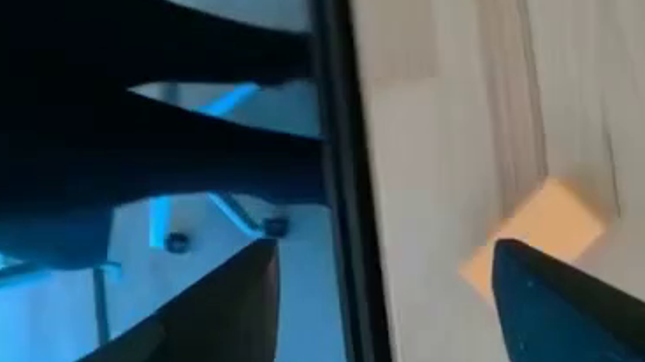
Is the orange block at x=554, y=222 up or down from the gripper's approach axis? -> down
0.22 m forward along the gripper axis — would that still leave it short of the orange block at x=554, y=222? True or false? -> false
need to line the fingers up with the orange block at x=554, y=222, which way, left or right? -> right
